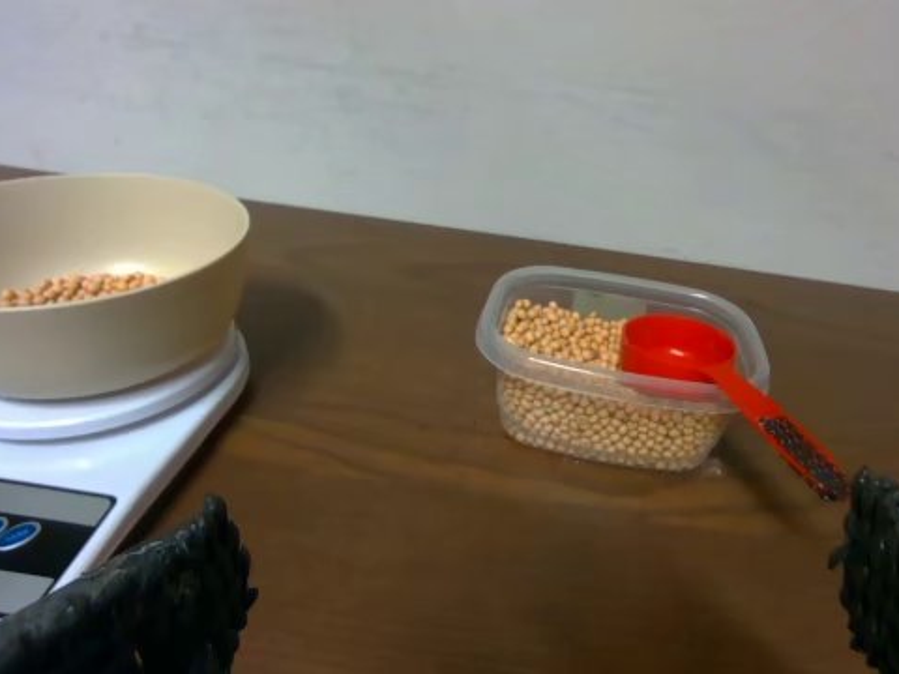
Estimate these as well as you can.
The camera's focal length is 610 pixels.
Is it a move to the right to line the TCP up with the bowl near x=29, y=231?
no

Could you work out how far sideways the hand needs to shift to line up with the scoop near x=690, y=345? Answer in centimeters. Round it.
right: 9 centimeters

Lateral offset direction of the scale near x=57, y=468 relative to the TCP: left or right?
left

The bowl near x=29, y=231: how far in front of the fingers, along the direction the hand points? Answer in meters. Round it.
0.27 meters

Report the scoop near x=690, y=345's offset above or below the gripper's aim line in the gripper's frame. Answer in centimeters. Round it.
down: 9 centimeters

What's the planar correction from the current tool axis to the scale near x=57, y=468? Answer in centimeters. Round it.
left: 22 centimeters, down: 10 centimeters

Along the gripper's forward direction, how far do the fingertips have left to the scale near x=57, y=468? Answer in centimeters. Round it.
15 centimeters

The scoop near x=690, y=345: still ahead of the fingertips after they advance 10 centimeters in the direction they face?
yes

